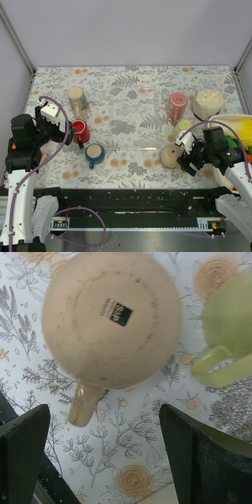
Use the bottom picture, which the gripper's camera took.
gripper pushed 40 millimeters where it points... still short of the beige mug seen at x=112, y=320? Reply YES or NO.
NO

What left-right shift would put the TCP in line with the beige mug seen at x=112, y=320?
Approximately 5 millimeters right.

